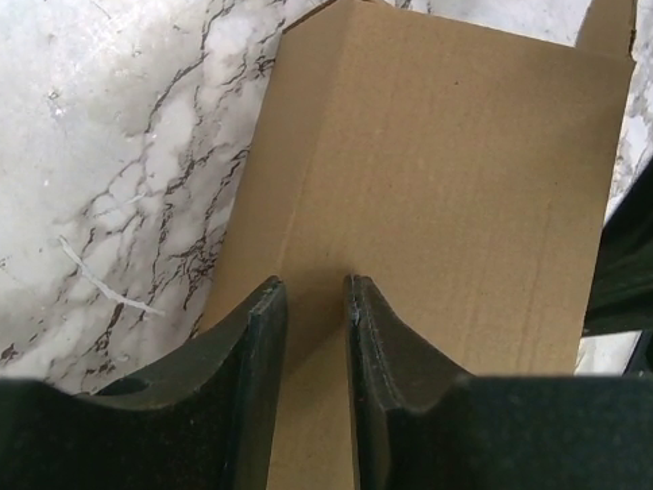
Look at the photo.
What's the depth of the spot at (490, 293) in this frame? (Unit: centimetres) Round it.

Roughly 15 centimetres.

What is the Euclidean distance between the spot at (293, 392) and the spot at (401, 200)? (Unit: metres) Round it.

Roughly 0.06 metres.

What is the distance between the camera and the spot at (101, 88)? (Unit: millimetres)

Roughly 172 millimetres.

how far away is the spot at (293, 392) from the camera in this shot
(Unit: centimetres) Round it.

Roughly 15 centimetres.

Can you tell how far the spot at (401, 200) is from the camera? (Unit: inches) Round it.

Roughly 6 inches.

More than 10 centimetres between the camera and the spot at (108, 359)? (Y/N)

Y.

